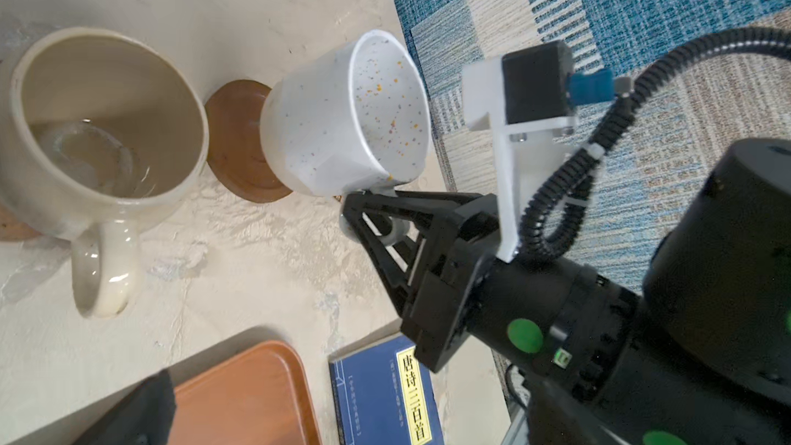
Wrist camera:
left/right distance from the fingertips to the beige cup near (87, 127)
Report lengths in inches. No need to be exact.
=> left 7 inches
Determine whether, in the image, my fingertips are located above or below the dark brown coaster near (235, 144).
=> below
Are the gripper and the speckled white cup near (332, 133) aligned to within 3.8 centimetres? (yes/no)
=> yes
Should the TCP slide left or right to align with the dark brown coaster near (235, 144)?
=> left
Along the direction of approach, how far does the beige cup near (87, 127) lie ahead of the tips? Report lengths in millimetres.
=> 175 millimetres
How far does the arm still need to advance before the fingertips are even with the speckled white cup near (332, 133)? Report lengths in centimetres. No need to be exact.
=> 14 centimetres
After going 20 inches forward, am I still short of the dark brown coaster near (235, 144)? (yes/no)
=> no
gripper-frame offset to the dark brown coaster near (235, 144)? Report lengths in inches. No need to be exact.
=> left 4 inches / down 1 inch / forward 10 inches
